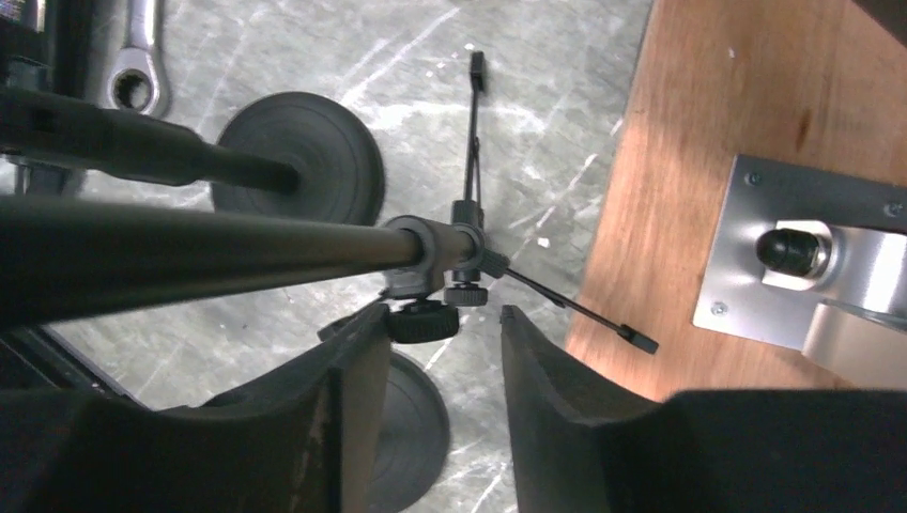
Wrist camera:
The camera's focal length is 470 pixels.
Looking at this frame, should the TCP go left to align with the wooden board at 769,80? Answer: No.
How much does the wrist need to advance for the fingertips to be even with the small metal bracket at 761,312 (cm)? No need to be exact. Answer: 6
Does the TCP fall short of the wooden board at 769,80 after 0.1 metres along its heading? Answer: Yes.
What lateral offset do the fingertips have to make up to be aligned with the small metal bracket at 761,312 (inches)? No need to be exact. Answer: 7 to the right
